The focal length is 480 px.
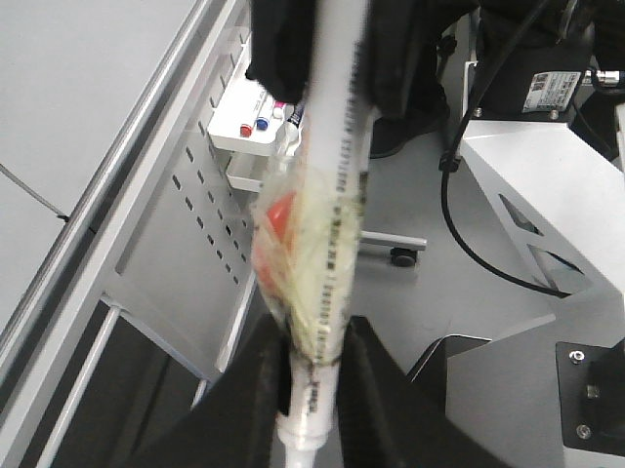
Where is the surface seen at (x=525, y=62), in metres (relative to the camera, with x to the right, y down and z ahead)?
(0.178, -0.127, 0.406)

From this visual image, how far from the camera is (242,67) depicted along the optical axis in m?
0.671

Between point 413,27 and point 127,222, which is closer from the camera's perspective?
point 413,27

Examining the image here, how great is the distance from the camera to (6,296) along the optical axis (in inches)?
12.56

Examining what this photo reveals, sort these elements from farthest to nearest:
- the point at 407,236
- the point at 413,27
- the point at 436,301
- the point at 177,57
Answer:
1. the point at 407,236
2. the point at 436,301
3. the point at 177,57
4. the point at 413,27

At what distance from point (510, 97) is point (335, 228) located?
403 millimetres

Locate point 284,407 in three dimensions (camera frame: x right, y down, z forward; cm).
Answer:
(-0.6, 4.3, 10.7)

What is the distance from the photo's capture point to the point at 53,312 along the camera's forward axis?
366 millimetres

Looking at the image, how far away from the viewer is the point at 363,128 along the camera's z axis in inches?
3.47

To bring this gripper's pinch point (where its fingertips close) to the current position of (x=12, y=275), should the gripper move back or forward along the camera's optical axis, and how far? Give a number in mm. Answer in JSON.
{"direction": "forward", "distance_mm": 204}

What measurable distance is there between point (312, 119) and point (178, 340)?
517 mm

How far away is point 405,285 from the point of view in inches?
47.36

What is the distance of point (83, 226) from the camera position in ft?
1.240

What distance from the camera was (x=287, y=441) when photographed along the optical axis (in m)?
0.109

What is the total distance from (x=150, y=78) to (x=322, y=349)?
0.414 m

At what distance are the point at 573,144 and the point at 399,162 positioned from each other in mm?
970

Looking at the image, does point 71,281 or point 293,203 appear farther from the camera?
point 71,281

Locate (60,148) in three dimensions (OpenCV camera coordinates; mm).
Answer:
(-181, -47, 348)

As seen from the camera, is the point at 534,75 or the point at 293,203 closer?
the point at 293,203

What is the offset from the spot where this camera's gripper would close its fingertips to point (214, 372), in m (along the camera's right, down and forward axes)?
(-0.138, 0.188, 0.559)

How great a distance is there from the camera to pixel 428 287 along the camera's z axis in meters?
1.194

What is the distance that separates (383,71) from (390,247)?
120.5 centimetres

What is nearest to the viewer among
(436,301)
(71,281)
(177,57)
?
(71,281)

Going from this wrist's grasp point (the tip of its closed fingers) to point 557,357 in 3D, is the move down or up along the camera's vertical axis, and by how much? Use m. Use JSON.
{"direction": "down", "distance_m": 0.072}

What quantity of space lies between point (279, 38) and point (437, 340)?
1079 millimetres

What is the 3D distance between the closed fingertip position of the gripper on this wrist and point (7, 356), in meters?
0.290

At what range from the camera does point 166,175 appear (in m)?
0.505
